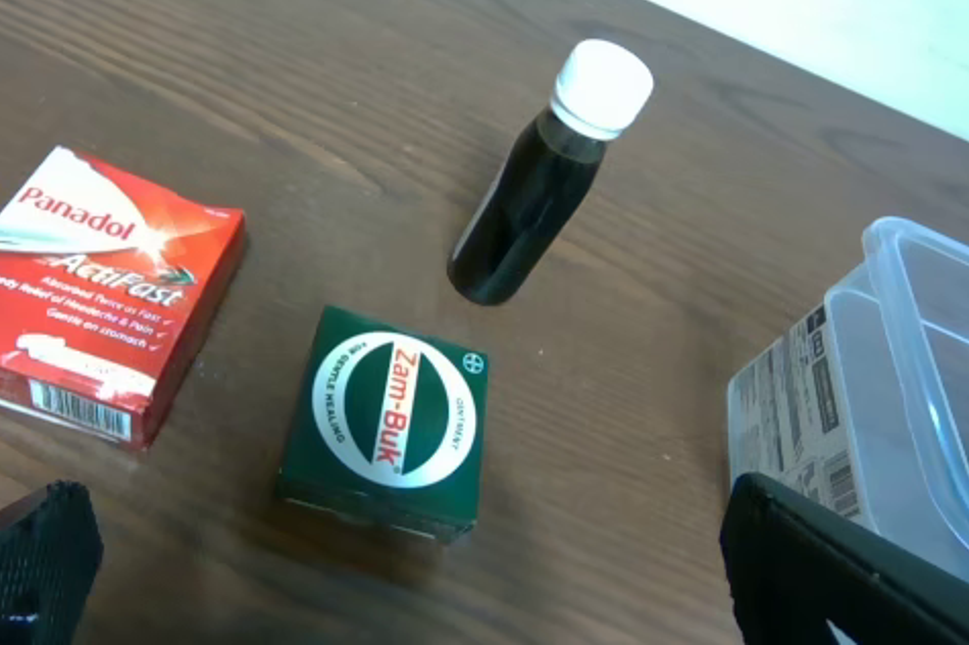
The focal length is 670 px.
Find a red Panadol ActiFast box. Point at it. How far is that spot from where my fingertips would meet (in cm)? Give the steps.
Where the fingertips would meet: at (386, 513), depth ≈ 9.5 cm
Red Panadol ActiFast box: at (56, 329), depth ≈ 19.4 cm
Forward = object depth - fingertip depth = 19.4 - 9.5 = 9.9 cm
Right of the fingertips ≈ -9.8 cm
Down from the fingertips ≈ -1.9 cm
Total distance = √(forward² + right² + down²) = √(9.9² + (-9.8)² + (-1.9)²) = 14.1 cm
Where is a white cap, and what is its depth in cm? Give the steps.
Position in the image: (604, 80)
Edge pixels: (574, 129), (626, 51)
Size in pixels = √((626 - 574)² + (129 - 51)²) = 94 px
True size ≈ 3.2 cm
Depth = focal length × true size / size in pixels = 670 × 3.2 / 94 = 22.8 cm
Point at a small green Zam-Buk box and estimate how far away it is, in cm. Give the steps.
Position in the image: (386, 429)
Edge pixels: (371, 521), (418, 335)
Size in pixels = √((418 - 371)² + (521 - 335)²) = 192 px
True size ≈ 6.4 cm
Depth = focal length × true size / size in pixels = 670 × 6.4 / 192 = 22.3 cm
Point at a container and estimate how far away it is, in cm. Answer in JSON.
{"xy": [890, 392], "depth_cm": 20.9}
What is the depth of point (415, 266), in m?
0.29
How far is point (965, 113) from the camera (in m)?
0.55
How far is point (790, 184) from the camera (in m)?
0.43
